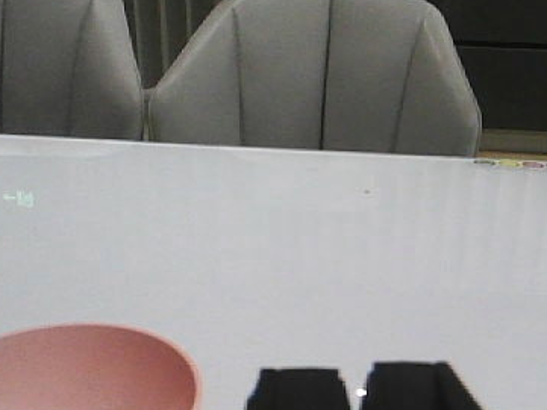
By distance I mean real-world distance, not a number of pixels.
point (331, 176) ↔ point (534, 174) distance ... 0.230 m
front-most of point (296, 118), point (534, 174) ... point (534, 174)
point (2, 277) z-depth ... 0.584 m
